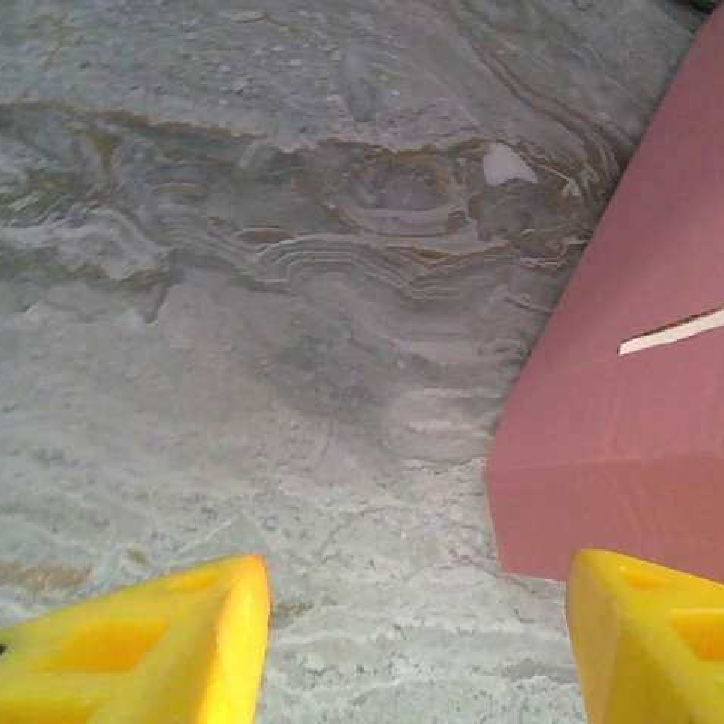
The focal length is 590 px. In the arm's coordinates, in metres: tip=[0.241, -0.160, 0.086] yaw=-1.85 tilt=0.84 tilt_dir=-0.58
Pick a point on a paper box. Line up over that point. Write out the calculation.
Paper box: pixel (599, 463)
Going straight down, the gripper lands at: (331, 581)
Offset right in the image ≈ 0.050 m
Offset up in the image ≈ 0.026 m
Image right, in the arm's axes = (cos(yaw), sin(yaw)) = (cos(-1.85), sin(-1.85)) = (-0.276, -0.961)
Image up, in the arm's axes = (-sin(yaw), cos(yaw)) = (0.961, -0.276)
Move = offset right · image right + offset up · image up = 0.050 · (-0.276, -0.961) + 0.026 · (0.961, -0.276) = (0.011, -0.055) m
New position = tip + move = (0.241, -0.160) + (0.011, -0.055) = (0.252, -0.215) m
Length of the move = √(0.011² + (-0.055)²) = 0.056 m
Lined up before the move (within 0.02 m)? 0.056 ≥ 0.02, so no
